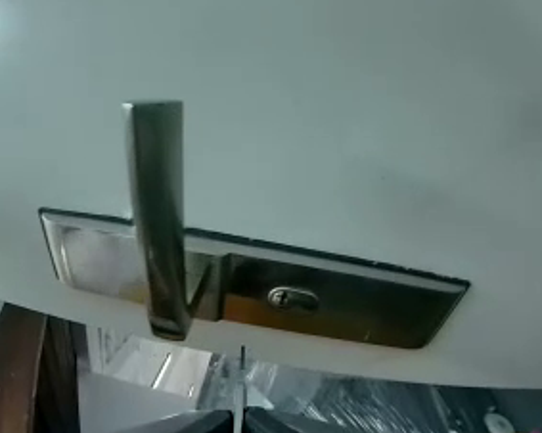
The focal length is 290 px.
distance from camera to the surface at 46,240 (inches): 8
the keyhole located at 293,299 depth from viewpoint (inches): 8
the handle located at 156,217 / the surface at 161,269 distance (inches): 1
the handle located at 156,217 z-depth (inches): 5
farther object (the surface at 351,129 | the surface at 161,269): surface at 351,129
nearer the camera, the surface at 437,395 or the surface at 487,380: surface at 487,380
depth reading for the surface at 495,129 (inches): 6
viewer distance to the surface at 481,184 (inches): 6
